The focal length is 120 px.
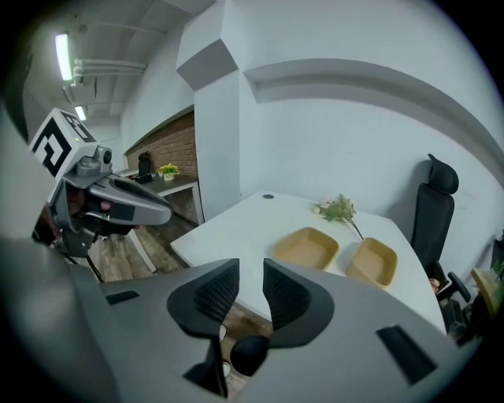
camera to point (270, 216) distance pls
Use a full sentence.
The distance between the lens and point (270, 216) is 48.1 cm.
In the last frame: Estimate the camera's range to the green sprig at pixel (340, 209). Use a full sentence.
Measured from the camera, the green sprig at pixel (340, 209) is 44.3 cm away.
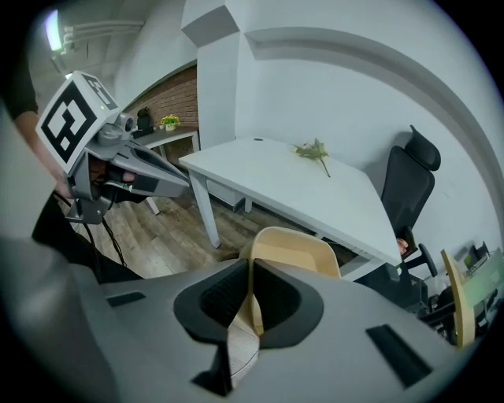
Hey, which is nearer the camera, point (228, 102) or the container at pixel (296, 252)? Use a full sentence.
Comparing point (228, 102) with the container at pixel (296, 252), the nearer to the camera is the container at pixel (296, 252).
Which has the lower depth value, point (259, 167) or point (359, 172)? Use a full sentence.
Looking at point (259, 167) and point (359, 172), the camera sits closer to point (259, 167).
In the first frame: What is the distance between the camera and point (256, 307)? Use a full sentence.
From the lens, point (256, 307) is about 17.5 cm away.
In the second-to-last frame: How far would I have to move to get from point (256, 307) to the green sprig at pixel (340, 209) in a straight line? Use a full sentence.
The real-world distance between point (256, 307) and the green sprig at pixel (340, 209) is approximately 48.9 cm.
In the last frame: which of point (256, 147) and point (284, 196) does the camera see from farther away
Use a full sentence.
From the camera's viewpoint, the farther of point (256, 147) and point (284, 196) is point (256, 147).
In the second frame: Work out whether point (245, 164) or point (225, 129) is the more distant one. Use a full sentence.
Given point (245, 164) and point (225, 129), the farther one from the lens is point (225, 129).
